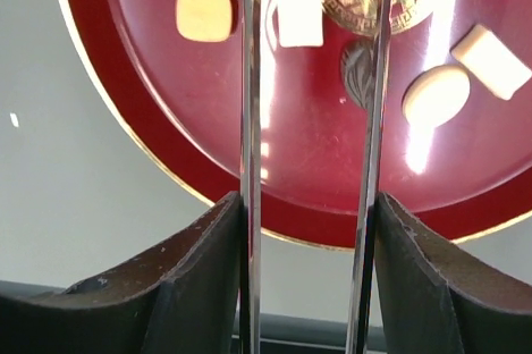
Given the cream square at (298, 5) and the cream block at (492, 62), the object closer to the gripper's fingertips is the cream square.
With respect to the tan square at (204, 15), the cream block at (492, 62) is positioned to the right in the frame.
